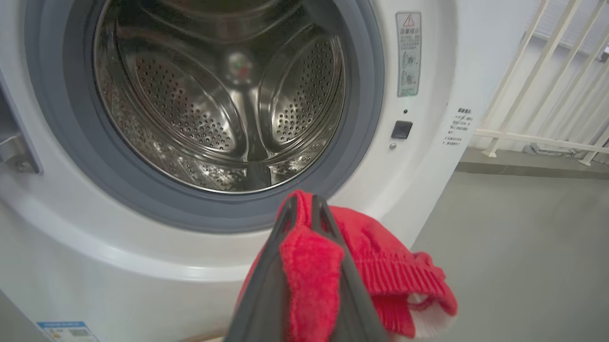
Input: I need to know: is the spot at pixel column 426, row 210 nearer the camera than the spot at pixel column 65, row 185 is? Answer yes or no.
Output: no
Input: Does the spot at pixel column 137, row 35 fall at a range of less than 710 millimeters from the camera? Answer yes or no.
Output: yes
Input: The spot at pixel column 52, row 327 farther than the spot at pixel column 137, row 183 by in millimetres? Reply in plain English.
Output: I'd say 54 millimeters.
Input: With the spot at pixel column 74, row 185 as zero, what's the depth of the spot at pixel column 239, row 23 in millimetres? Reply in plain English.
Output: Around 196 millimeters deeper.
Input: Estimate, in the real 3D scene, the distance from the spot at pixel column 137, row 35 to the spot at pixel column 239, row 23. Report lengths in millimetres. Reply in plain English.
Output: That's roughly 184 millimeters.
